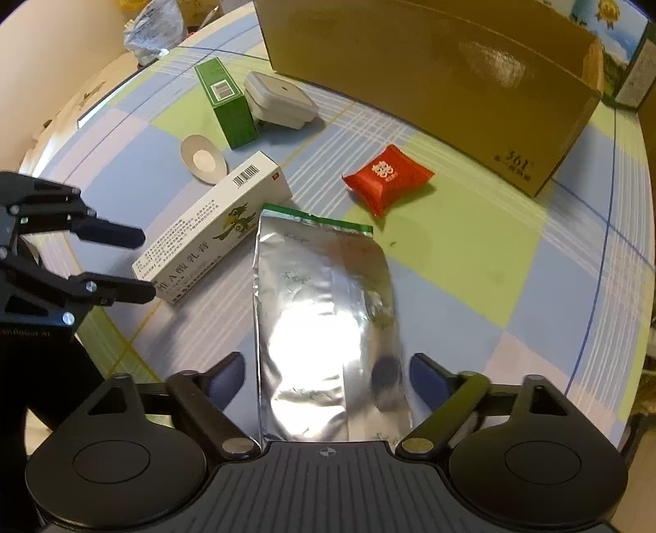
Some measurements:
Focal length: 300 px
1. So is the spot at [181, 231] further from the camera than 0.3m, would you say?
no
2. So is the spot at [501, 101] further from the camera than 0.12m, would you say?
yes
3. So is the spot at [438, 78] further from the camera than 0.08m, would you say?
yes
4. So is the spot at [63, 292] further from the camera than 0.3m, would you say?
no
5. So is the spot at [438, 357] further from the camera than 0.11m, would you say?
yes
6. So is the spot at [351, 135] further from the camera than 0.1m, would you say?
yes
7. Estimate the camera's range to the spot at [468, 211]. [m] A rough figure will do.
0.23m
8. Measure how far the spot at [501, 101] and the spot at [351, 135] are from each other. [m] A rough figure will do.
0.14m
